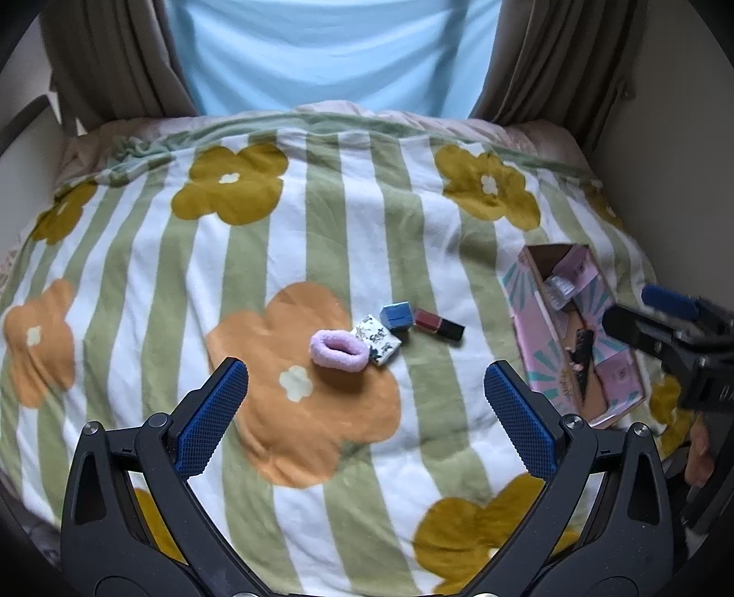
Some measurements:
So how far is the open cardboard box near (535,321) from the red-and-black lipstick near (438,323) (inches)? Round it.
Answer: 6 inches
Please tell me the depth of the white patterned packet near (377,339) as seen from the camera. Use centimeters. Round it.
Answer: It's about 39 centimeters away.
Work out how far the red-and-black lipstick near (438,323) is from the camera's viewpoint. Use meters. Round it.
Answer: Roughly 0.42 meters.
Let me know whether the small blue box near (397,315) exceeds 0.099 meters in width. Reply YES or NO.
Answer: NO
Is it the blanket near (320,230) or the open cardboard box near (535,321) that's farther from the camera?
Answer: Looks like the blanket.
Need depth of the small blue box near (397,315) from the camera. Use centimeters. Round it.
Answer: I'd say 41 centimeters.
